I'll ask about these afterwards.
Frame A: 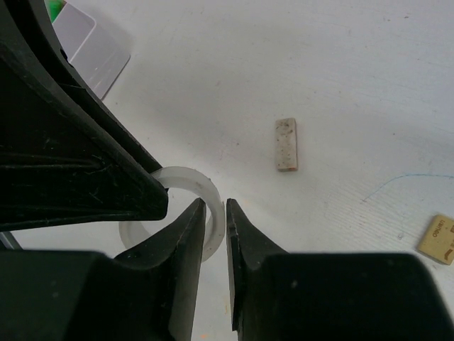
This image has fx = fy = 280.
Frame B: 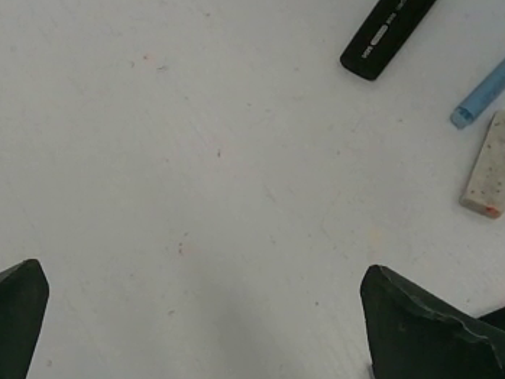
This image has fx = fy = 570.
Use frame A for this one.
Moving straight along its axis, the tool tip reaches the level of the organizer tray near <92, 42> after 296 mm.
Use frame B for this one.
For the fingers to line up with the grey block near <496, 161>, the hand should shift 140 mm to the right.
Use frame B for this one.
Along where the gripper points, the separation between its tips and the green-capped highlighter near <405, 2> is 211 mm.
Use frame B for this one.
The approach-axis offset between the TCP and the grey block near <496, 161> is 117 mm.
